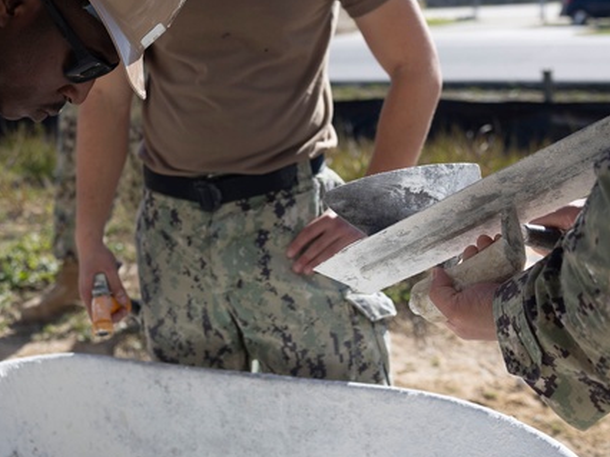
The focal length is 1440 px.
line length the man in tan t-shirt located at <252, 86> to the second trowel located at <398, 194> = 0.4 m
